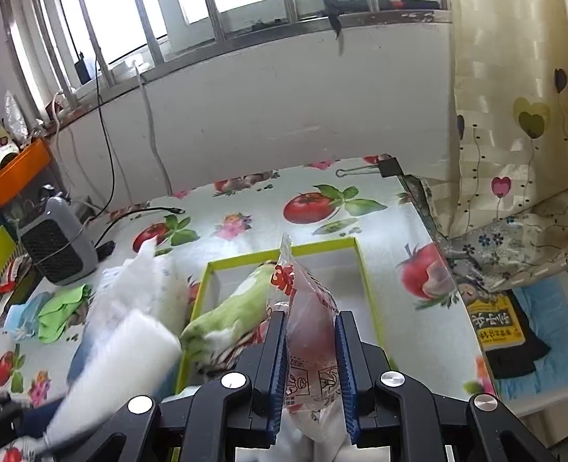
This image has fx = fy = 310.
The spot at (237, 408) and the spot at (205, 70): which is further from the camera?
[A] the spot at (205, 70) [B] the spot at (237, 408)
A
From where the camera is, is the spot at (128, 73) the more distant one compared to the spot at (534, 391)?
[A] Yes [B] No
A
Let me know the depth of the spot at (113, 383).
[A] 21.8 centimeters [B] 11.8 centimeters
B
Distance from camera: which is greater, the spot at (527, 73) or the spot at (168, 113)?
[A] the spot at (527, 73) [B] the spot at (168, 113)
B
